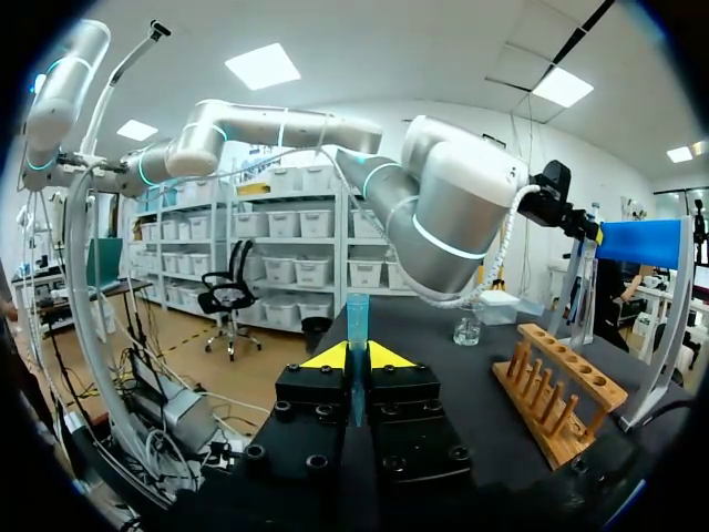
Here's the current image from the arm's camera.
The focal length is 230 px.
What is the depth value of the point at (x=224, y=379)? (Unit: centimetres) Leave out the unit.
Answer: 128.3
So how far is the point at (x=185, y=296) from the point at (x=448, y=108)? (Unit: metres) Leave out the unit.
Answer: 3.892
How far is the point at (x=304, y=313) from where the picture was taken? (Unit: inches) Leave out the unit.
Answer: 81.9
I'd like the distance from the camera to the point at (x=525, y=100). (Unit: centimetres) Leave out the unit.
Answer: 169.5
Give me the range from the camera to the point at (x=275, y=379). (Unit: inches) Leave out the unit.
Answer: 55.2
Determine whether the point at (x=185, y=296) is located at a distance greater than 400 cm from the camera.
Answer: no
